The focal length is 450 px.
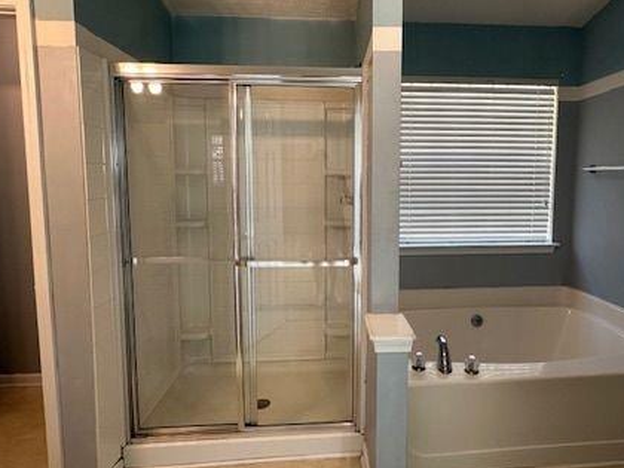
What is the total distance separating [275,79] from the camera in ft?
6.91

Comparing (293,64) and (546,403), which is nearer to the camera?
(546,403)

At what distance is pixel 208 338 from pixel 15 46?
205cm

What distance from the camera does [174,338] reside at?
283 centimetres

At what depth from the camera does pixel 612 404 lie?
6.46ft

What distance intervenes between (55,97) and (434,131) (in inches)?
80.5

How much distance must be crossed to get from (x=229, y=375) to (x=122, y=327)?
2.60 ft

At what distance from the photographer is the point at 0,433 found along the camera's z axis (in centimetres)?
252

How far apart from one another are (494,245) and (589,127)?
954mm

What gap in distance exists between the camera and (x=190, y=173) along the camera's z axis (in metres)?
2.65

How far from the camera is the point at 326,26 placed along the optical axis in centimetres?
271

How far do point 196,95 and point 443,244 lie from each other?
1747 mm

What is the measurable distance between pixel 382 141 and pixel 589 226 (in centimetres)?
181

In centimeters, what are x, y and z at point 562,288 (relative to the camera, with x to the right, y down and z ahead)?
(169, 37, 291)

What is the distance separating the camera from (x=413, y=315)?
2.90m

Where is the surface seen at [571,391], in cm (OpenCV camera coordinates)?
(117, 70, 195)

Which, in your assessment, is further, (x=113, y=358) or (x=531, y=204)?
(x=531, y=204)

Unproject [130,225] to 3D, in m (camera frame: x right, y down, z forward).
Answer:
(-0.85, -0.05, 2.25)

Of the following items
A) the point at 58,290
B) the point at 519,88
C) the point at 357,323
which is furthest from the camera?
the point at 519,88

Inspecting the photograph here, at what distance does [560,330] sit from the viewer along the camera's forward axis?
284cm

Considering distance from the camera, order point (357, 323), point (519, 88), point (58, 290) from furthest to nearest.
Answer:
point (519, 88), point (357, 323), point (58, 290)

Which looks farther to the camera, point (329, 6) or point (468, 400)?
point (329, 6)

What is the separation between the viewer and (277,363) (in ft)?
9.31
